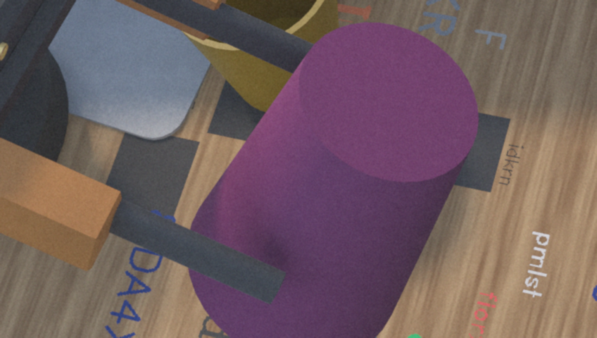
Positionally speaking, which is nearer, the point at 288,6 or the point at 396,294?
the point at 396,294

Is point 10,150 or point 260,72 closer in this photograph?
point 10,150

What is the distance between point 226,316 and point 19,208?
0.269 ft

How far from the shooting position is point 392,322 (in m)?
0.649

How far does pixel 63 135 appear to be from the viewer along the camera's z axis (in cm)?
71.3

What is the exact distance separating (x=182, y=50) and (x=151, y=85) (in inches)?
1.00

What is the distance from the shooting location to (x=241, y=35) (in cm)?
41.0

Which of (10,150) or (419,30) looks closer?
(10,150)

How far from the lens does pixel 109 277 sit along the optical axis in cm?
68.6

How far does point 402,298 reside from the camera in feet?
2.141

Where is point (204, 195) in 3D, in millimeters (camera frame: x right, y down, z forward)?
(-48, 13, 694)

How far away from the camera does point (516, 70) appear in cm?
68.8

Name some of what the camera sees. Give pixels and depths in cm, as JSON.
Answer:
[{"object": "cup", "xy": [341, 184], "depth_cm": 34.6}]

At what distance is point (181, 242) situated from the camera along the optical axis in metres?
0.365

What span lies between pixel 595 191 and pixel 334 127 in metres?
0.339

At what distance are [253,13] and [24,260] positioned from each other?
0.573ft

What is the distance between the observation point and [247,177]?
0.378m

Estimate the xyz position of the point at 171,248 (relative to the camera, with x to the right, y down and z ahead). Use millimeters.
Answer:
(-34, 22, 368)
